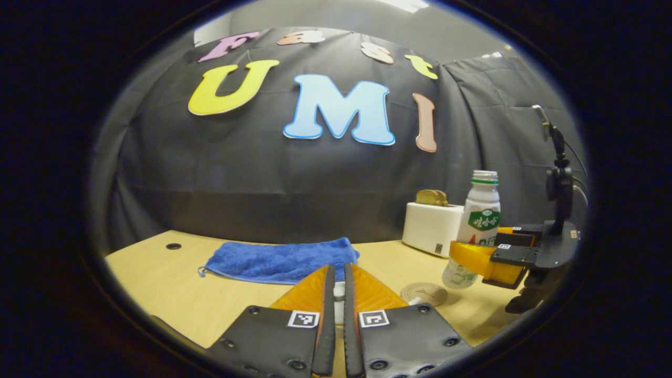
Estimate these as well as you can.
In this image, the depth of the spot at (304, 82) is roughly 21 in.
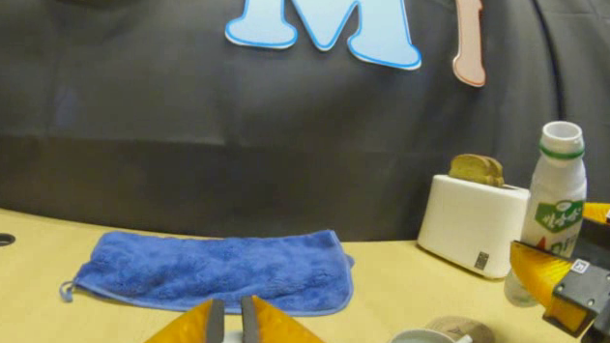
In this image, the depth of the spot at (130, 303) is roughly 12 in.
